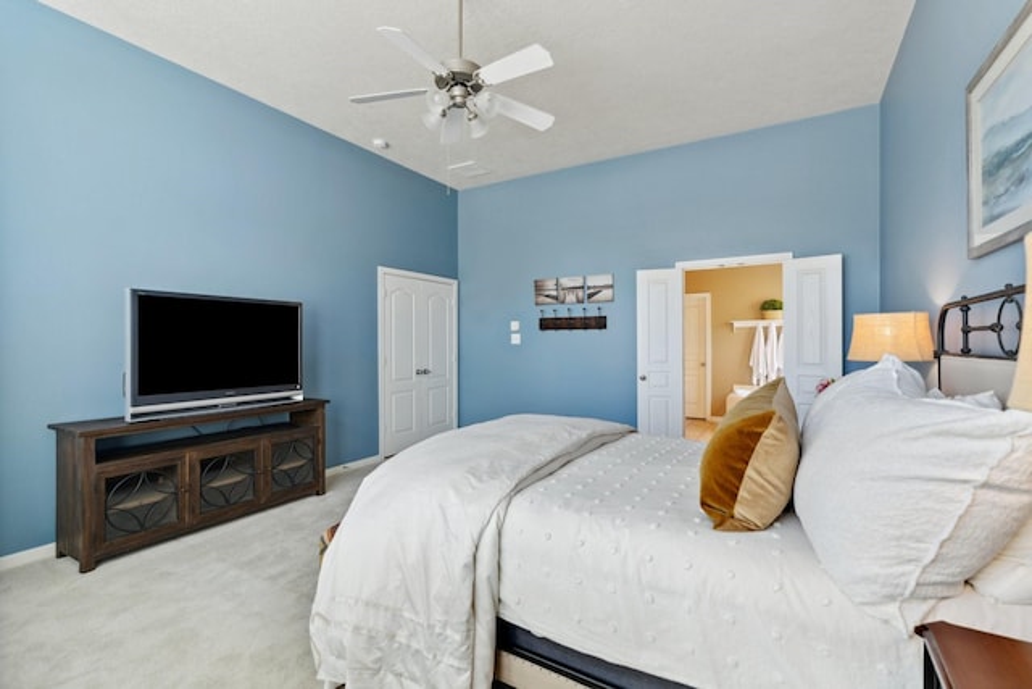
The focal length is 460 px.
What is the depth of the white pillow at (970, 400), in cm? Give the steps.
Endpoints: (927, 397), (1001, 400)
Actual size ≈ 21.2 cm
Size in pixels = sqrt((1001 - 927)^2 + (400 - 397)^2) = 74 px
Distance from the camera = focal length * actual size / size in pixels = 460 * 21.2 / 74 = 131.8 cm
